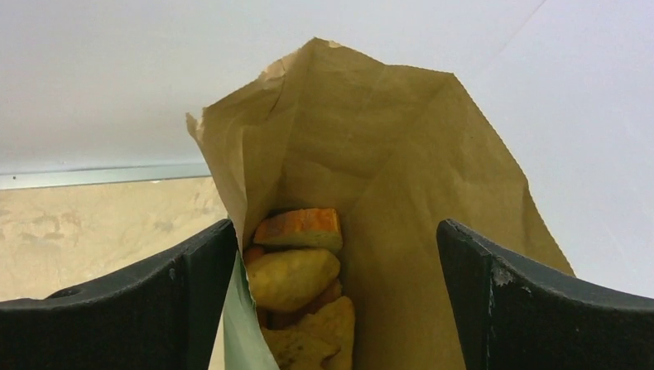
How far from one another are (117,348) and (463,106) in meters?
0.187

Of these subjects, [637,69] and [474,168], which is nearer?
[474,168]

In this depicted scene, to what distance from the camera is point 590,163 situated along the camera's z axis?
1.294 ft

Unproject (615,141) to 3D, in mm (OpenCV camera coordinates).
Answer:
(312, -47, 370)

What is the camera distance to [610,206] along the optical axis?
0.377 meters

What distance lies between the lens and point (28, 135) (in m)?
0.406

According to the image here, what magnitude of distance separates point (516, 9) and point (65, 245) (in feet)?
2.004

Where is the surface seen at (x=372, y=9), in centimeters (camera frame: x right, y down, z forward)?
(4.8, -18.3, 37.1)

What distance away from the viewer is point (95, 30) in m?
0.314

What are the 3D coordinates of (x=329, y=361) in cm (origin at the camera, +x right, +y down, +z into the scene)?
(0.2, 15.1, 30.3)

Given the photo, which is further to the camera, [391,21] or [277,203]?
[391,21]

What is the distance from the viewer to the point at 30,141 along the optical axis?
41.7 cm

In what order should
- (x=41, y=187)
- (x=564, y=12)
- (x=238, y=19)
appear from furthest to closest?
(x=41, y=187)
(x=564, y=12)
(x=238, y=19)

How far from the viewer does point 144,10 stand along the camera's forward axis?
0.309m

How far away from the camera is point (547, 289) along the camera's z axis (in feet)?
0.243

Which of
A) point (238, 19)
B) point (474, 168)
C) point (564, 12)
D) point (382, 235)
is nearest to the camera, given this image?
point (474, 168)

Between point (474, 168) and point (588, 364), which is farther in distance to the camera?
point (474, 168)

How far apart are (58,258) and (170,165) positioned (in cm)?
17.7

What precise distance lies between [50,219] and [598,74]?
0.658 metres

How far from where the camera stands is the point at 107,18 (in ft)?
1.007

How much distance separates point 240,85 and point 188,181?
17.8 cm

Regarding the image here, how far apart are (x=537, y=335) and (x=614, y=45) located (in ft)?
1.422

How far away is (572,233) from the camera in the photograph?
41.6cm
